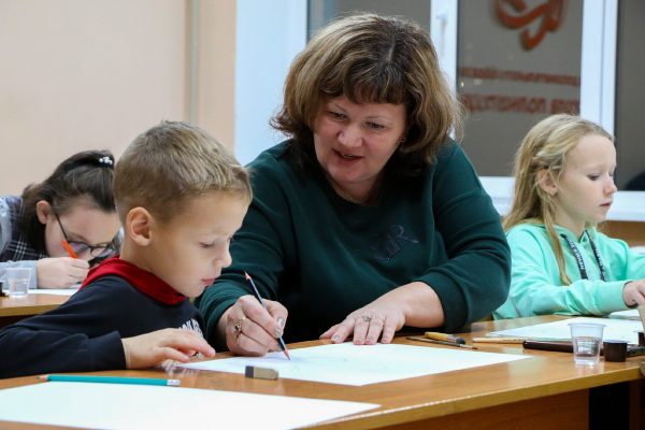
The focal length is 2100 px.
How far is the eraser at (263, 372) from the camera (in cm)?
240.2
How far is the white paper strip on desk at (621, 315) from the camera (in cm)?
322.8
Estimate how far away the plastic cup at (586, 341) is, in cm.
258.9
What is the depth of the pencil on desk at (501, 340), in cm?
275.4
